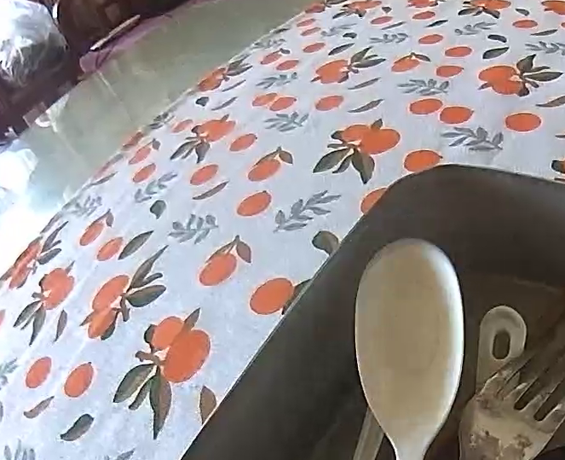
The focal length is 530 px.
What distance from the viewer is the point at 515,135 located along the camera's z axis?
0.272 m

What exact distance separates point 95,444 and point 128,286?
0.100 m

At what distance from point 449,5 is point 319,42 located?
12.9cm

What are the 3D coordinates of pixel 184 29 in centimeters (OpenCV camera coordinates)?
(-15.8, -30.5, 74.7)

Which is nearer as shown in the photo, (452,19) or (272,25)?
(452,19)

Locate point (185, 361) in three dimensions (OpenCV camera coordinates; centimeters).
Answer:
(-4.6, 5.8, 23.5)

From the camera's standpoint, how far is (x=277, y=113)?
0.387m

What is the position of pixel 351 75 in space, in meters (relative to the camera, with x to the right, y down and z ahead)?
(0.048, -0.122, 0.397)

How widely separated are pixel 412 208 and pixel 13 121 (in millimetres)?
1519

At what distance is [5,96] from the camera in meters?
1.474

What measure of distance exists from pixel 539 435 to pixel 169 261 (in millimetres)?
223

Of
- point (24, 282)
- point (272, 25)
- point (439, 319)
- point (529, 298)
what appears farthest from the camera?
point (272, 25)

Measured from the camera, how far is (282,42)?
51.7 cm

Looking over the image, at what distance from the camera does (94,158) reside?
1.567 feet

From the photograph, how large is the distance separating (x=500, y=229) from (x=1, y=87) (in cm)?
170.4

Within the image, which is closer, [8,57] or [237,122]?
[237,122]

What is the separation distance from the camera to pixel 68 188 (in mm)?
454

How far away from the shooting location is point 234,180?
0.336 meters

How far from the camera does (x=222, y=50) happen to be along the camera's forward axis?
0.569 m

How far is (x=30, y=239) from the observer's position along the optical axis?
41.3 centimetres

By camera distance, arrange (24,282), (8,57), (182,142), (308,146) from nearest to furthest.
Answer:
1. (308,146)
2. (24,282)
3. (182,142)
4. (8,57)

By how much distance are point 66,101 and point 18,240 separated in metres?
0.370

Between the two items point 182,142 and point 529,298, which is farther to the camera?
point 182,142
